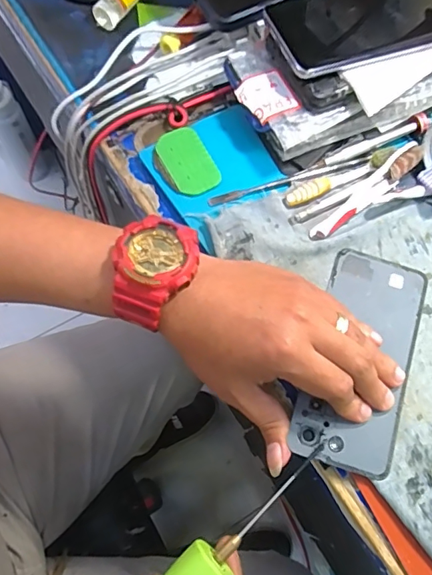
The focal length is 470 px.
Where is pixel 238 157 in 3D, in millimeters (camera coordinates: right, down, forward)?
(19, -102, 387)

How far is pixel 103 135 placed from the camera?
406 mm

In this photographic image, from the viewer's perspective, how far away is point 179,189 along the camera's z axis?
37.4cm

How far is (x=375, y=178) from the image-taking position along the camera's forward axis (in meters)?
0.371

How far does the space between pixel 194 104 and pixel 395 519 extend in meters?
0.346

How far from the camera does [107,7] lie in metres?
0.437

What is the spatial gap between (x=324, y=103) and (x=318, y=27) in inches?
3.99

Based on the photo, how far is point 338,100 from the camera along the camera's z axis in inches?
14.13

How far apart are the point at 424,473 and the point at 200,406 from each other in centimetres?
78.1

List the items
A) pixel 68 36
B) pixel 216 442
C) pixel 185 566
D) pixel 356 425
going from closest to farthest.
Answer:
1. pixel 185 566
2. pixel 356 425
3. pixel 68 36
4. pixel 216 442

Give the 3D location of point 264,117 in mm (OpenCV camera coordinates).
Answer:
(37, -124, 362)

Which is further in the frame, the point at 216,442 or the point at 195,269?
the point at 216,442

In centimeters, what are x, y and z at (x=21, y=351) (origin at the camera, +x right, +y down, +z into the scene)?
(-21.4, 7.4, 54.6)

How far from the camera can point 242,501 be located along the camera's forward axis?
986 millimetres

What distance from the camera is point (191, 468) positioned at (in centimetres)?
106.0

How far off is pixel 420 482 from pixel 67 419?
369mm

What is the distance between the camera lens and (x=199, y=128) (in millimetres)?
396

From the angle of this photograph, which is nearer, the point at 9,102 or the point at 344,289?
the point at 344,289

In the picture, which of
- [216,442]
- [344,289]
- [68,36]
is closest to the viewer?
[344,289]

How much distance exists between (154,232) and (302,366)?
0.121 meters

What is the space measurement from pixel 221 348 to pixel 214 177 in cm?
15.3

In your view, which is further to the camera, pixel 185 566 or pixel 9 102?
pixel 9 102

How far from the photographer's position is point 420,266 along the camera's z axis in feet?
1.152
